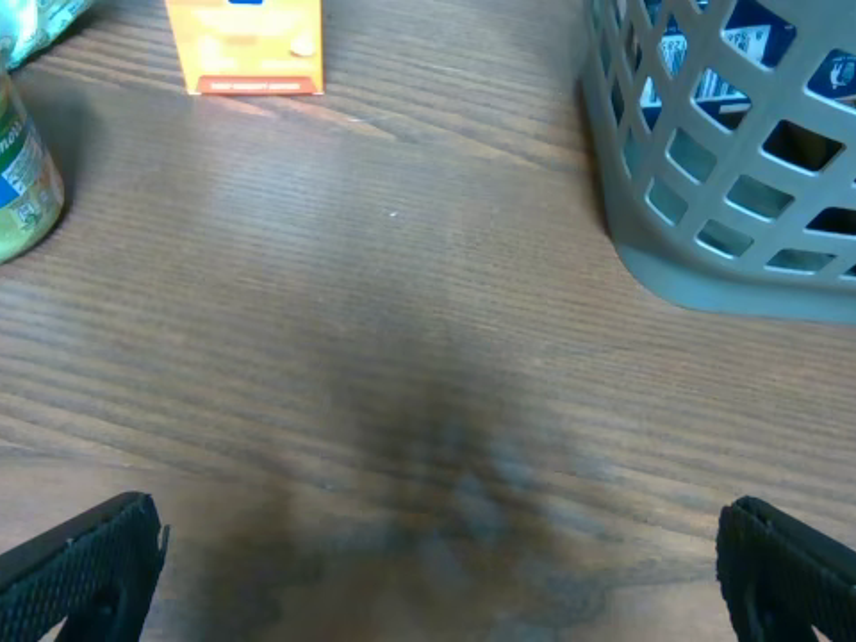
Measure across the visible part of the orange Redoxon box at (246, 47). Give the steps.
Physical size ≈ 6.6 cm
Edges: (177, 47), (321, 47)
Size in pixels = 321 - 177 = 144 px
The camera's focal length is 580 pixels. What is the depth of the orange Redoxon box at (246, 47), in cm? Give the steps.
Distance from the camera = focal length × physical size / size in pixels = 580 × 6.6 / 144 = 26.6 cm
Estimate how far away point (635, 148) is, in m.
0.25
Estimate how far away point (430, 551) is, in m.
0.19
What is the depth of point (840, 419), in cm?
23.8
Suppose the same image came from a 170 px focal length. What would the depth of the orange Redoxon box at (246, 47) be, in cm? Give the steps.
Distance from the camera = focal length × physical size / size in pixels = 170 × 6.6 / 144 = 7.8 cm
